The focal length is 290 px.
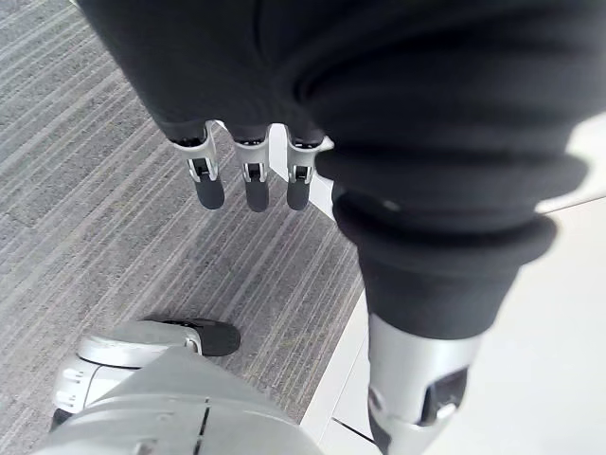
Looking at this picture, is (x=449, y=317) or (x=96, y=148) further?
(x=96, y=148)

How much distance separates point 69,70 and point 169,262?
0.397m

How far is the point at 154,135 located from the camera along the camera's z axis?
1.886 feet

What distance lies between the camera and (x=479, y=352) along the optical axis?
0.382 metres

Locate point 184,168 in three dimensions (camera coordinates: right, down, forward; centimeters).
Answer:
(-25.9, -13.7, 58.7)

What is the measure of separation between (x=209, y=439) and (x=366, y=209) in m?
0.108

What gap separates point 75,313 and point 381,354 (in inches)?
22.35

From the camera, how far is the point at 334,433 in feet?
1.672

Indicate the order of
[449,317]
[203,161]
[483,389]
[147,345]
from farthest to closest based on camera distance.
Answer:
[483,389] > [147,345] > [203,161] > [449,317]

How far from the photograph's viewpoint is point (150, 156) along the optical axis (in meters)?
0.563

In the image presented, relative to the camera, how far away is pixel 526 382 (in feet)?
1.044

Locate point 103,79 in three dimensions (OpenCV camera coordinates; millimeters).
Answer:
(-397, -299, 551)

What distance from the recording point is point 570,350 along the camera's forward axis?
303 mm

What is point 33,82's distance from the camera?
499 mm

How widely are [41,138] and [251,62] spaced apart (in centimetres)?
63.3

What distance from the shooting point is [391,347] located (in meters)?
0.069

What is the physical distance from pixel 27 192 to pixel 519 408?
0.750m

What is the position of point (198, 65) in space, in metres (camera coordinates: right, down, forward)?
(-0.027, -0.040, 0.068)

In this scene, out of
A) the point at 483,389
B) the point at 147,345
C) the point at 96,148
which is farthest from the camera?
the point at 96,148

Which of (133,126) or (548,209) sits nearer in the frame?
(548,209)

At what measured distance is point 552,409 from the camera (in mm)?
285

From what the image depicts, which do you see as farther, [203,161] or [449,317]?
[203,161]

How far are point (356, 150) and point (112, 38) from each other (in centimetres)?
5.8
